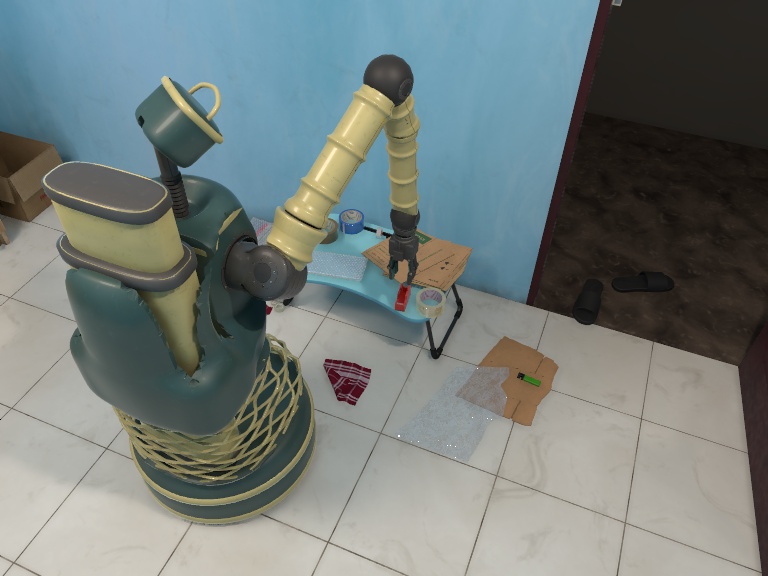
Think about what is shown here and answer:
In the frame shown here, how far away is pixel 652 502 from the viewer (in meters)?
2.002

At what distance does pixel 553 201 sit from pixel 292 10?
3.533 feet

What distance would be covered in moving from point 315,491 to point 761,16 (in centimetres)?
291.1

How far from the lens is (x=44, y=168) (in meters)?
2.891

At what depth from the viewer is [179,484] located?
5.980 ft

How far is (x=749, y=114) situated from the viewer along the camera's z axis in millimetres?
3320

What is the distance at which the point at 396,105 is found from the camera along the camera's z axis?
152.2 centimetres

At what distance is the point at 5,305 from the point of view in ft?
8.367

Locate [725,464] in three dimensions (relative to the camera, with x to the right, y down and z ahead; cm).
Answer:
(110.5, 57.1, 209.7)

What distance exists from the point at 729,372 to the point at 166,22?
2.412 meters

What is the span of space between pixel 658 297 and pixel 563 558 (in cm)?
121.2

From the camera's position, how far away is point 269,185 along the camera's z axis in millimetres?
2707

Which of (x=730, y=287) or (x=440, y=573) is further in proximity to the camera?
(x=730, y=287)

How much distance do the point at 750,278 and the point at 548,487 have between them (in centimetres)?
139.3

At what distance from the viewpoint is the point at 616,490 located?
202.9cm

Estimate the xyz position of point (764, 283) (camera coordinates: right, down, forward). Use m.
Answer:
(1.580, -0.019, 2.691)

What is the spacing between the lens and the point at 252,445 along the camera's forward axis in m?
1.876

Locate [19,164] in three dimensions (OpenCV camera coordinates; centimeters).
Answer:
(-174.7, -59.2, 310.5)

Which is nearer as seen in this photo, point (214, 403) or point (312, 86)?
point (214, 403)

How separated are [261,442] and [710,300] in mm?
1872

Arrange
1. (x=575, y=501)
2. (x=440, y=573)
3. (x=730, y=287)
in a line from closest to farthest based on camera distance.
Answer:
(x=440, y=573) < (x=575, y=501) < (x=730, y=287)

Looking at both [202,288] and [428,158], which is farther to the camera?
[428,158]

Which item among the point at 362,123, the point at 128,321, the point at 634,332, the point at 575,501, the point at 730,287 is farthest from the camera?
the point at 730,287
